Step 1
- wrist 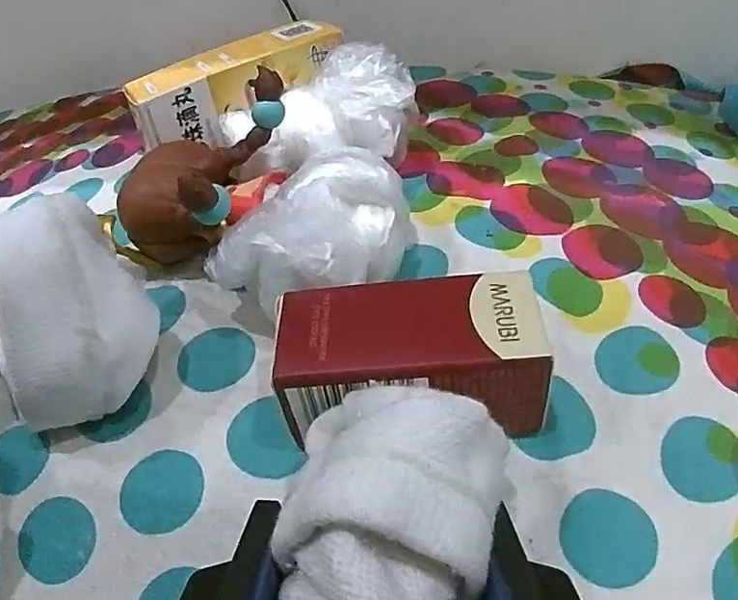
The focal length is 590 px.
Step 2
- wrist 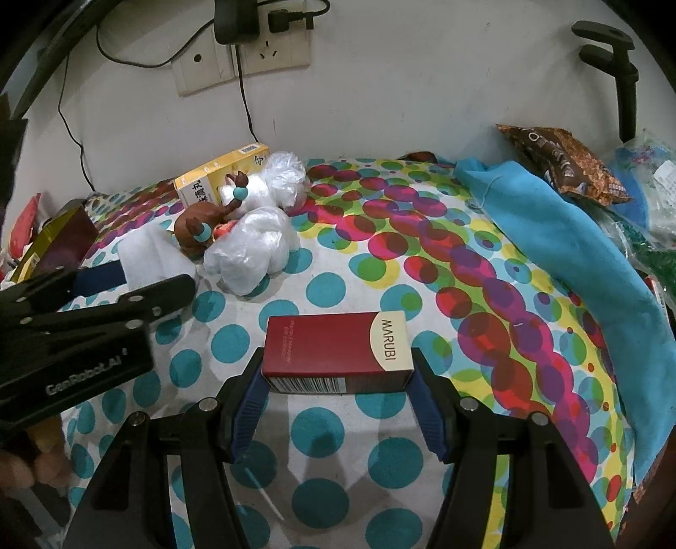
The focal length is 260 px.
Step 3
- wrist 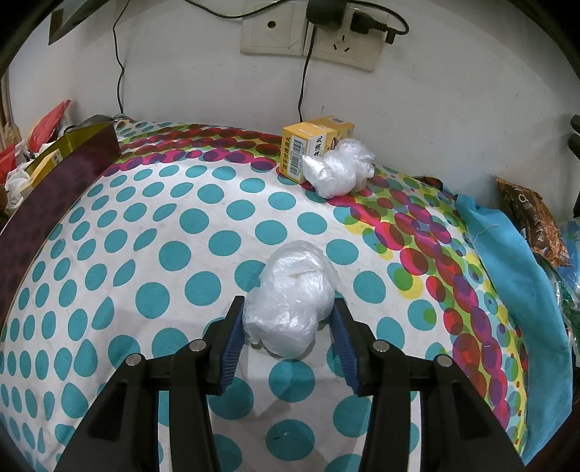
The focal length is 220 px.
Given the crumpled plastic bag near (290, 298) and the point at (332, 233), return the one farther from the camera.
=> the point at (332, 233)
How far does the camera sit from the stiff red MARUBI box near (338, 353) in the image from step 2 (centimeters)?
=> ~10 centimetres
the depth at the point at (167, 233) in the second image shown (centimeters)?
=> ~14 centimetres
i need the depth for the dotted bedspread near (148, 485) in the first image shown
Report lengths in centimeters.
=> ~14 centimetres
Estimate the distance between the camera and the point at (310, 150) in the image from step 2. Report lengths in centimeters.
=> ~27 centimetres
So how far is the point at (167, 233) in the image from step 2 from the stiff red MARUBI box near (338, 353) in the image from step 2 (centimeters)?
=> ~14 centimetres
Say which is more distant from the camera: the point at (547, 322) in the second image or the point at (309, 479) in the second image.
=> the point at (547, 322) in the second image
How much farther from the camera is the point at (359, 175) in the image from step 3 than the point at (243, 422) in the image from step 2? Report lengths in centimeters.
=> 11 centimetres
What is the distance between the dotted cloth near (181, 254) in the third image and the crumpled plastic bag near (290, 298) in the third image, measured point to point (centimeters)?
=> ~9 centimetres
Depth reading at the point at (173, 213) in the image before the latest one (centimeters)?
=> ~23 centimetres
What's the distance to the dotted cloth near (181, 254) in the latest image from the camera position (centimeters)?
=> ~14 centimetres
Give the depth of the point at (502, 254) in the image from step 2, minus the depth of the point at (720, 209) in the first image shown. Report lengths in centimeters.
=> -3 centimetres
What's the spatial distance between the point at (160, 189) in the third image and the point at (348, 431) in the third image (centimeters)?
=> ~24 centimetres
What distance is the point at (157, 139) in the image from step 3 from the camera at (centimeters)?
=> ~26 centimetres
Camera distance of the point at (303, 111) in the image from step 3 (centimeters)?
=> ~25 centimetres
